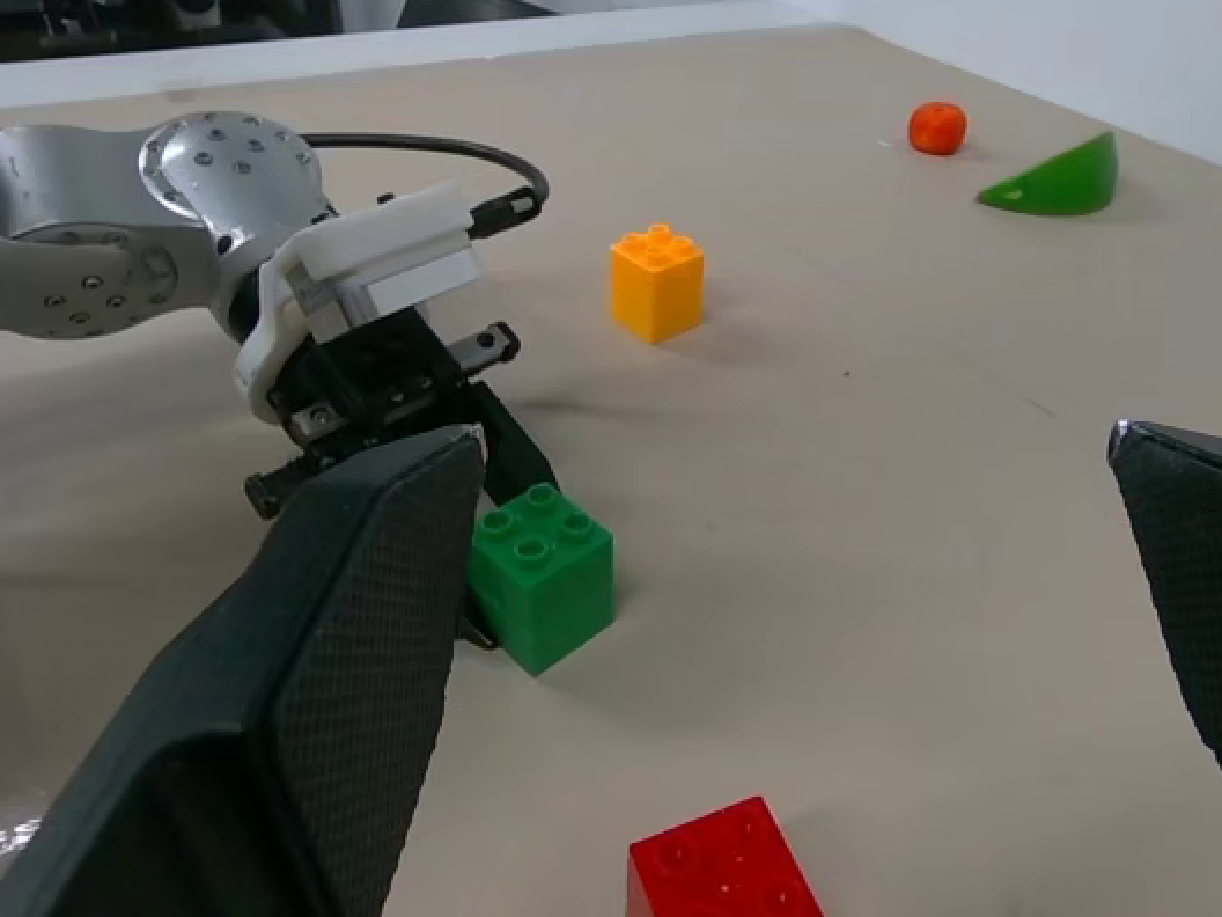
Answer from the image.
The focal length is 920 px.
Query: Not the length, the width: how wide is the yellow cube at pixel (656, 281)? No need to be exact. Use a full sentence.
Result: The real width of the yellow cube at pixel (656, 281) is roughly 4 cm.
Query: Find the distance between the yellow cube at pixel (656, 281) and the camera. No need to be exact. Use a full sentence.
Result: From where the picture was taken, the yellow cube at pixel (656, 281) is about 38 cm away.
